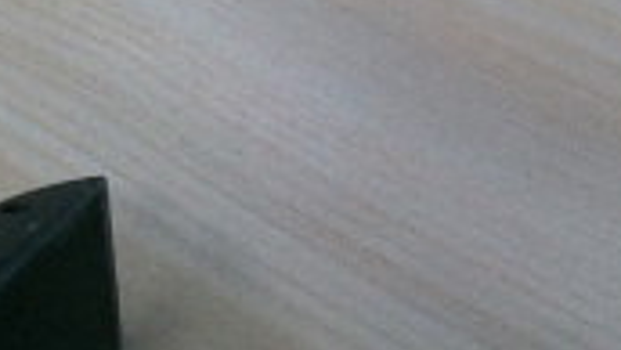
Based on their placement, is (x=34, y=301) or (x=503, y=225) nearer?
(x=34, y=301)

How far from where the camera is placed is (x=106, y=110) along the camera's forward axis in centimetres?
11.9

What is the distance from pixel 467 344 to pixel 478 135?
3.0 cm

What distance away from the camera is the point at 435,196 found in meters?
0.107

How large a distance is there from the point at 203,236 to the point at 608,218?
0.055 metres

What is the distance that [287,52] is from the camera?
0.393ft

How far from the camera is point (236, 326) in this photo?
10.2 cm

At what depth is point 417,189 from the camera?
0.354 ft

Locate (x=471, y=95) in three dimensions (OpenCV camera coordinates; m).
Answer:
(0.024, -0.012, 0.113)

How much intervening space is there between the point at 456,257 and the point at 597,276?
0.019 meters

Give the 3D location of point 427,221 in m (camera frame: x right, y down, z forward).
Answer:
(0.016, 0.006, 0.106)

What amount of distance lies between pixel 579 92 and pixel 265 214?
49mm

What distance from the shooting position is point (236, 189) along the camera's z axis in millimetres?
111

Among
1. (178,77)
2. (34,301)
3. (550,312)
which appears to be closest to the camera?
(34,301)

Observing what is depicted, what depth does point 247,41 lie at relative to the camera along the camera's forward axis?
0.398ft

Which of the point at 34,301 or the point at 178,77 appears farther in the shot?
the point at 178,77

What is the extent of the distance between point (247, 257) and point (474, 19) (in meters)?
0.050

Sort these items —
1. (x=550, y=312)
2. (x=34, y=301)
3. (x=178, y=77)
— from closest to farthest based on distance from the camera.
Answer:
(x=34, y=301) < (x=550, y=312) < (x=178, y=77)

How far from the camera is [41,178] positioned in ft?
0.376

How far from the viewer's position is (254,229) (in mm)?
108

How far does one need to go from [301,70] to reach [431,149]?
23 millimetres

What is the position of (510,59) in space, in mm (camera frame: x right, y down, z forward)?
(30, -17, 115)

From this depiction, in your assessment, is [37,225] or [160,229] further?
[160,229]
